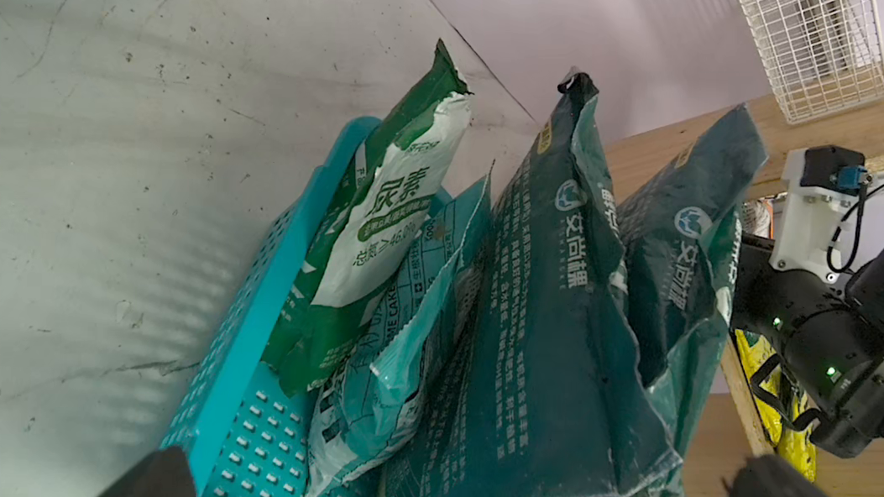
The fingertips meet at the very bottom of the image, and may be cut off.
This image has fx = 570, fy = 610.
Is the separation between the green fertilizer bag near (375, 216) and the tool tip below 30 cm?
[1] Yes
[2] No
1
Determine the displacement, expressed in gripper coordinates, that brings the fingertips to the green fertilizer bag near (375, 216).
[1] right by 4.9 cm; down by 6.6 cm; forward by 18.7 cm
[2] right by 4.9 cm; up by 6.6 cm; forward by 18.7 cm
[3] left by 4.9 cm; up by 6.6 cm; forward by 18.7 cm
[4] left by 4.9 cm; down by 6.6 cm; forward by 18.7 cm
4
